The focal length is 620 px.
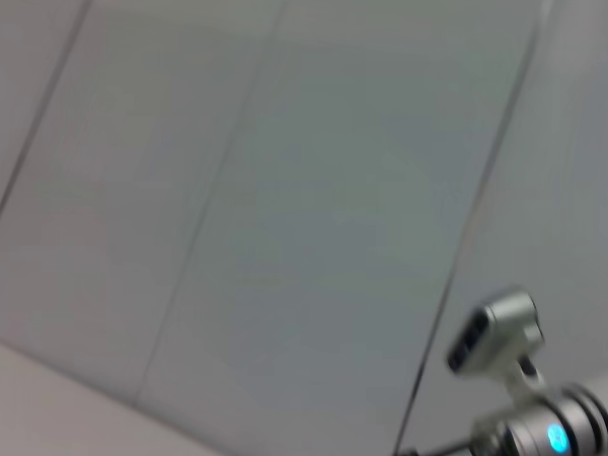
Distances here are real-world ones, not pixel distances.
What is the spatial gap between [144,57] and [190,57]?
0.09 m

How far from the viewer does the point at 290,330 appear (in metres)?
0.86

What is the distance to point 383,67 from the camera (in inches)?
34.67

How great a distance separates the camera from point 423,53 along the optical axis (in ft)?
2.83

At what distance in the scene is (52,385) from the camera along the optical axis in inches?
34.83

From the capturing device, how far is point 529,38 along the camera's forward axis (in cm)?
81.3

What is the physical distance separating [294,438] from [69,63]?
75.2 centimetres

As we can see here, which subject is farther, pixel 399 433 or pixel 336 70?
pixel 336 70

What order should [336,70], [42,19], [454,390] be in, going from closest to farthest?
[454,390] < [336,70] < [42,19]

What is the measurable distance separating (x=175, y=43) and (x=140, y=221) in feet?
0.99

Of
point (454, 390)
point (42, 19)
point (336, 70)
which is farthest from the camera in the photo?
point (42, 19)

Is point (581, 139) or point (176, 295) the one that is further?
point (176, 295)

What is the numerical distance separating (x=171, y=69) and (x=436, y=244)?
526mm

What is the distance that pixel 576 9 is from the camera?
0.80 m

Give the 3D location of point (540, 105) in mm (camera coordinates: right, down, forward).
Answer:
(298, -154, 792)

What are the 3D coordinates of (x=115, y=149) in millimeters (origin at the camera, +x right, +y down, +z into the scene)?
(-315, -131, 1030)

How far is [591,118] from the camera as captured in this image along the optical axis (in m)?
0.77

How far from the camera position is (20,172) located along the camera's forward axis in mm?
1089

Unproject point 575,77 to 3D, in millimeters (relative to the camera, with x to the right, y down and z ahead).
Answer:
(336, -187, 782)

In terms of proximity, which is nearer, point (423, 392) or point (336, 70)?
point (423, 392)

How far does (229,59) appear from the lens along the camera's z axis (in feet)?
3.22

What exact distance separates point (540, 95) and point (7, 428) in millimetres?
740

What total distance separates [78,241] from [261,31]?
45.2cm
